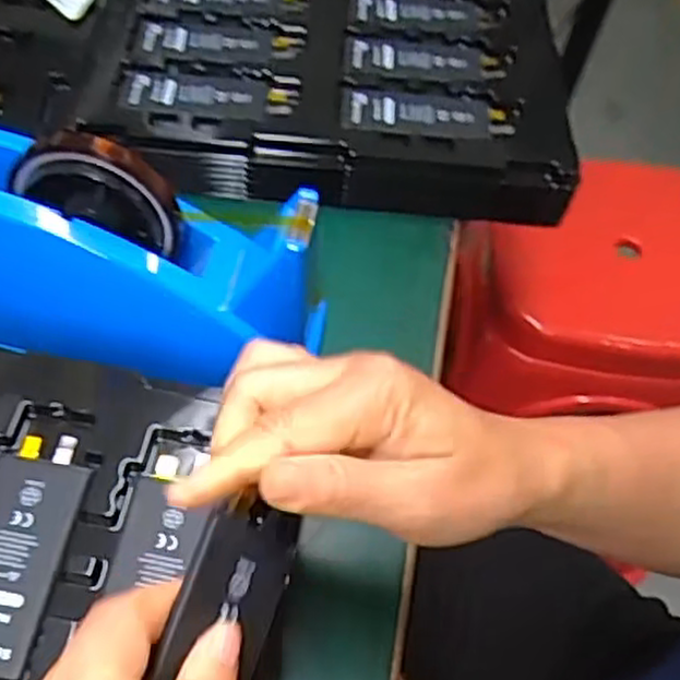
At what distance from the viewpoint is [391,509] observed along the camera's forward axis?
0.260 m

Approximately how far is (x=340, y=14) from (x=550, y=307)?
404mm

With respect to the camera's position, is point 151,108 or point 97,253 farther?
point 151,108

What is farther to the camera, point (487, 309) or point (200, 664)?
point (487, 309)

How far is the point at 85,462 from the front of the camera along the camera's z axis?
0.343 metres

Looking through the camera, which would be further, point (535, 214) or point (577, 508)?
point (535, 214)

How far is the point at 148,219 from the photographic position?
1.272 feet

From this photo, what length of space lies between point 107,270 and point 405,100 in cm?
26.3

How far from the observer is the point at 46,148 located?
365mm

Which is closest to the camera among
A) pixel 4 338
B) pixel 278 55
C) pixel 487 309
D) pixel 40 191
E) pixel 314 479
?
pixel 314 479

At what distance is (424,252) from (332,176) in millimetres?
77

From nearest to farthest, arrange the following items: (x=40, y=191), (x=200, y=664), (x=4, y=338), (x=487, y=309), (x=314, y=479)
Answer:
(x=200, y=664), (x=314, y=479), (x=40, y=191), (x=4, y=338), (x=487, y=309)

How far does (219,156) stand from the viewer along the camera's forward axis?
51.2 centimetres

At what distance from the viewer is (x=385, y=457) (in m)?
0.275

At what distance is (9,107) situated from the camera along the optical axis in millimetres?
575

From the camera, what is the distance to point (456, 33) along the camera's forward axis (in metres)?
0.616

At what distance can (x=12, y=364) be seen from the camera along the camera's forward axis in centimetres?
36.7

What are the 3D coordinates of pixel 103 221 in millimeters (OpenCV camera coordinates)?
(-119, -58, 390)

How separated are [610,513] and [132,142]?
1.180ft

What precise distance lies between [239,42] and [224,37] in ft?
0.038

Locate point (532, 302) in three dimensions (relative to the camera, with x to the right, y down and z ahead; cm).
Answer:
(20.1, -3.5, 88.4)

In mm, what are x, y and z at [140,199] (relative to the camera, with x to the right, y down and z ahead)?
(-97, -66, 379)

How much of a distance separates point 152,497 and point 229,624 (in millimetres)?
108
